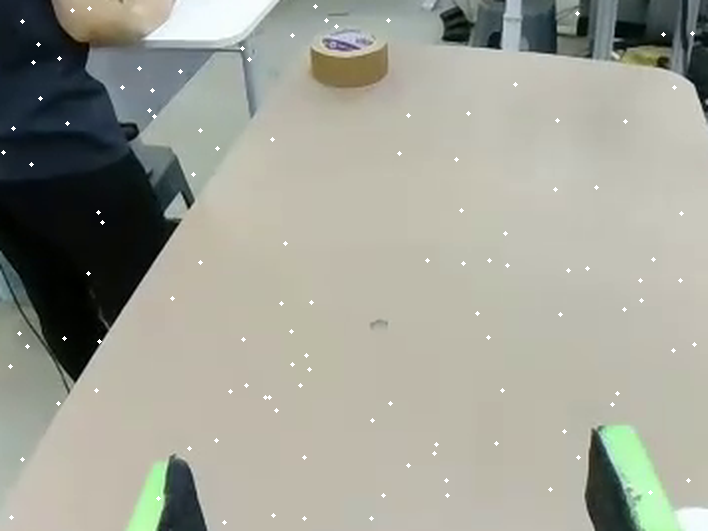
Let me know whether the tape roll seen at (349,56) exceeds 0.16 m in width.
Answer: No
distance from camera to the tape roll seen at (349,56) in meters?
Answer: 0.938
